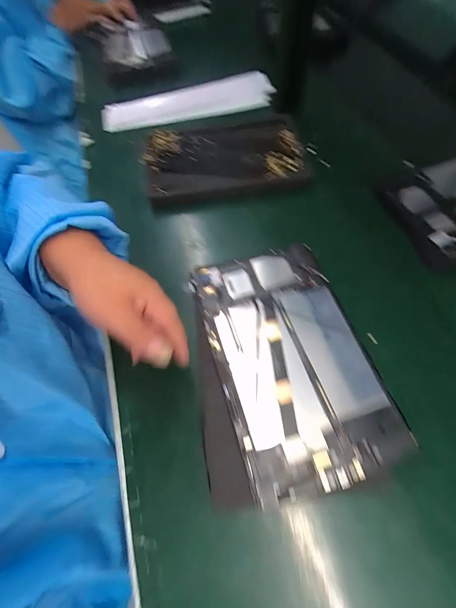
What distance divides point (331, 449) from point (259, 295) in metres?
0.17

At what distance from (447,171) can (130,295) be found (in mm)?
456

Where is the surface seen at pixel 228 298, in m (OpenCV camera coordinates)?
(0.001, -0.006, 0.311)

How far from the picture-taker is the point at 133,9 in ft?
1.82

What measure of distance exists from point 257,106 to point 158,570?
26.13 inches

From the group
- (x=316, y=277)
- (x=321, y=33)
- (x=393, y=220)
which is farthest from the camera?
(x=321, y=33)

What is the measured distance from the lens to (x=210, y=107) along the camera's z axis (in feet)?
1.64

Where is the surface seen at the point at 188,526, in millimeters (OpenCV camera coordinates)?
(-36, 204, 249)

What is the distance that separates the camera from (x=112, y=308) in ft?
0.69

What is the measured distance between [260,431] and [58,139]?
2.807 ft

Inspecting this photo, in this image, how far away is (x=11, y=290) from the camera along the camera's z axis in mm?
205

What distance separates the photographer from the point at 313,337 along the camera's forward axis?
0.956ft

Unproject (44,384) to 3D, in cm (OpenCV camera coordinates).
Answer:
(-14.5, 6.4, 21.5)

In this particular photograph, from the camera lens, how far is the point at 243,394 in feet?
0.88

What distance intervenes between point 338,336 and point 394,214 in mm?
220

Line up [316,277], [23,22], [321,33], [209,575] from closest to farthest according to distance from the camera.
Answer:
[209,575], [316,277], [321,33], [23,22]

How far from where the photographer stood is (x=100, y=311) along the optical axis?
20.8cm

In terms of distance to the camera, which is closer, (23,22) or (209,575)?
(209,575)

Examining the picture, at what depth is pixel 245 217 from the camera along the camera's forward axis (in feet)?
1.40

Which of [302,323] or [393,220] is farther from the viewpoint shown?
[393,220]

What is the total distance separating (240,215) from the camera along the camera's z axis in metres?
0.43

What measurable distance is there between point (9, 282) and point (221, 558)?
28.7cm

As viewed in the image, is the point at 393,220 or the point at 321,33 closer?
the point at 393,220
